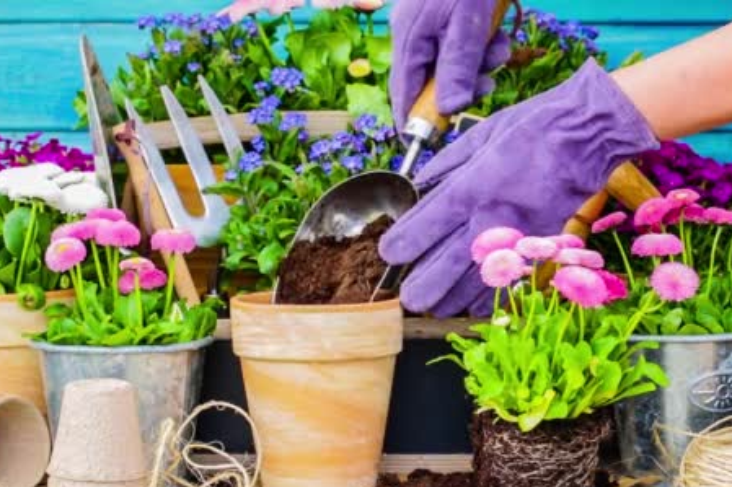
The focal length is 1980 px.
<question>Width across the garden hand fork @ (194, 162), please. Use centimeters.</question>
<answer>about 7.0 centimeters</answer>
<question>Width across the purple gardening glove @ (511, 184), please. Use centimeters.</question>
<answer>about 8.9 centimeters</answer>
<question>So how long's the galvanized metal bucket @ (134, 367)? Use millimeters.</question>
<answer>about 106 millimeters</answer>
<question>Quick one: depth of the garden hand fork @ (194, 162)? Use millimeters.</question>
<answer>about 1483 millimeters</answer>
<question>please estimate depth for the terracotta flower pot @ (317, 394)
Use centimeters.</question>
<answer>about 128.4 centimeters</answer>
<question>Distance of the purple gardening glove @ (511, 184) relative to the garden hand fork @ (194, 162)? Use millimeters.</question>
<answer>about 274 millimeters</answer>
